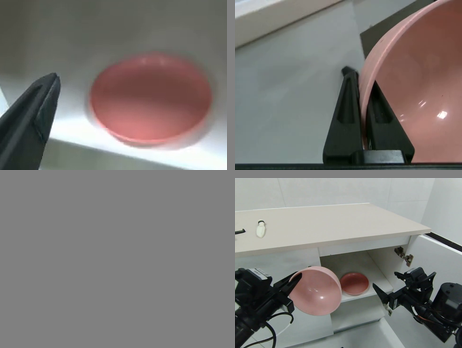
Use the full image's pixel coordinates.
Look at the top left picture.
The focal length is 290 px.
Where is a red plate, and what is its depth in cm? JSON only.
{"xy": [151, 98], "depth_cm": 40.2}
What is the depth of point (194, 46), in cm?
50.0
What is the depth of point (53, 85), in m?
0.12
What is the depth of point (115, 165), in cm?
64.7
